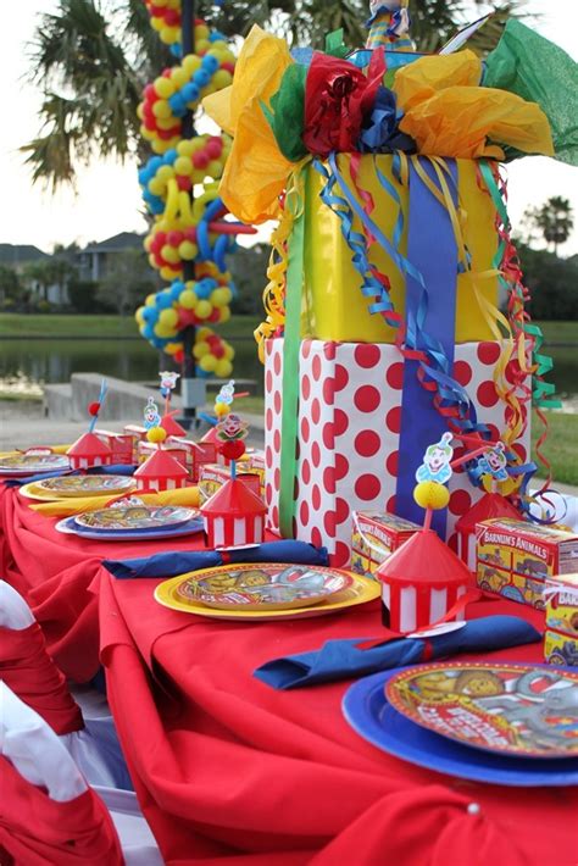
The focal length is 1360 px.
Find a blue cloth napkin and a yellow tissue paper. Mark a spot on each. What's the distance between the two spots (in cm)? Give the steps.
Blue cloth napkin: at (393, 653), depth ≈ 140.8 cm
Yellow tissue paper: at (251, 131), depth ≈ 183.3 cm
Offset in the image plane ≈ 65.5 cm
Depth offset = 183.3 - 140.8 = 42.5 cm
Distance = √(offset in the image plane² + depth offset²) = √(65.5² + 42.5²) = 78.1 cm
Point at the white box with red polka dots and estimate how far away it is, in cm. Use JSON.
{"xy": [360, 433], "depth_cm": 175.7}
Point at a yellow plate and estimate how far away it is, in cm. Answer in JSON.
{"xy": [323, 608], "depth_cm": 154.8}
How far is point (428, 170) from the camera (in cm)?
175.7
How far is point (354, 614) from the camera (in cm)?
158.0
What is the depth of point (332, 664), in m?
1.391
